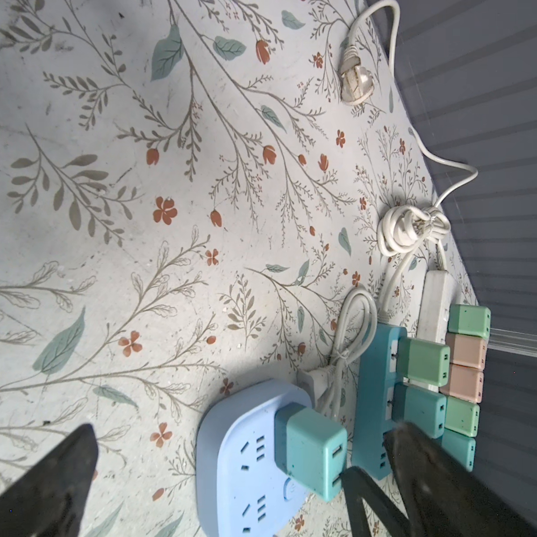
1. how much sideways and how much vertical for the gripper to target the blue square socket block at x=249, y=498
To point right at the blue square socket block at x=249, y=498, I need to shift 0.004 metres right and 0.140 metres down.
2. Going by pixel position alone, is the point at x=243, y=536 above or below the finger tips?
In the photo, the point at x=243, y=536 is below the finger tips.
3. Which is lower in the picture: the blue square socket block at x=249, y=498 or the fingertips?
In the picture, the blue square socket block at x=249, y=498 appears lower than the fingertips.
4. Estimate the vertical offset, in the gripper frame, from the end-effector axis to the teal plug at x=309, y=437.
For the arm to point straight at the teal plug at x=309, y=437, its up/down shift in gripper coordinates is 0.092 metres down.
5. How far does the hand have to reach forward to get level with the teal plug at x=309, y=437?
To be level with the teal plug at x=309, y=437, the gripper must still advance 0.068 metres.
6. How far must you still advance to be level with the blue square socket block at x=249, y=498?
Looking down the gripper's axis, the fingertips are behind the blue square socket block at x=249, y=498 by 0.059 metres.
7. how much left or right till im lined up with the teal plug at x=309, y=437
The TCP must translate sideways to align with the teal plug at x=309, y=437, by 0.043 metres right.
